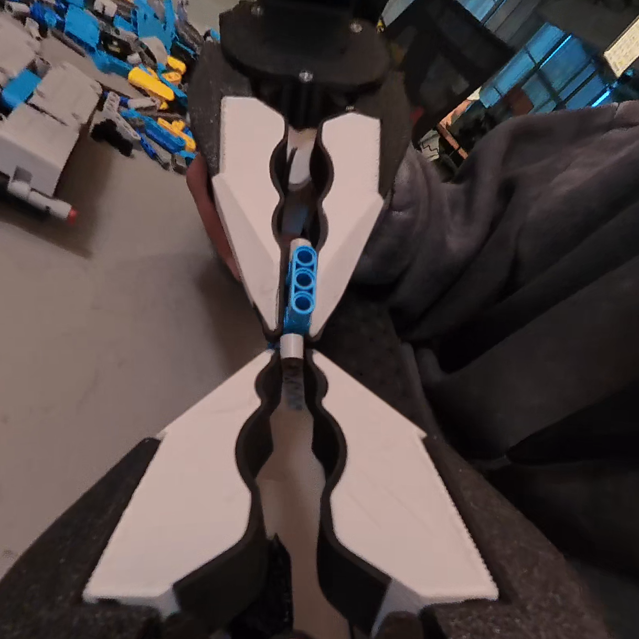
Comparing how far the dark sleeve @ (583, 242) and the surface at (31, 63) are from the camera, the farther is the dark sleeve @ (583, 242).
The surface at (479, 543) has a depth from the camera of 6.7 cm.
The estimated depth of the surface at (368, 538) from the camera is 6.7 cm.
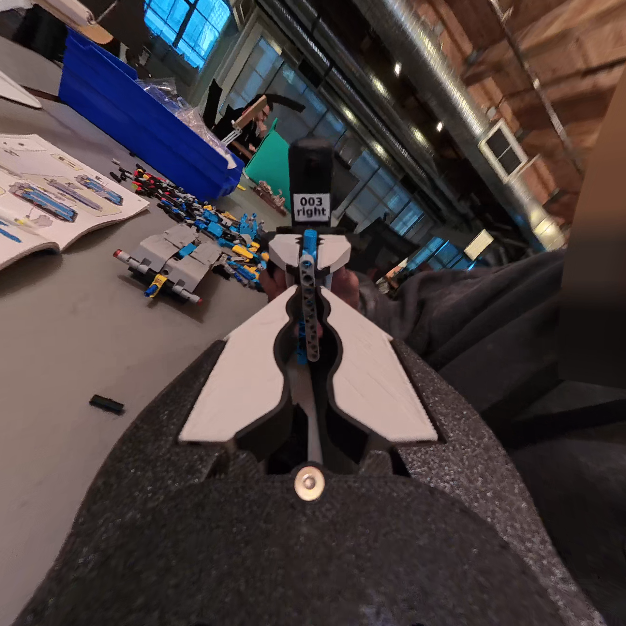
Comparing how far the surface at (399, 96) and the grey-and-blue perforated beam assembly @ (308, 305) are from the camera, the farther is the surface at (399, 96).
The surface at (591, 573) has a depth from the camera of 18.4 cm.
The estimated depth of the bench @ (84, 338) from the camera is 17.1 cm.
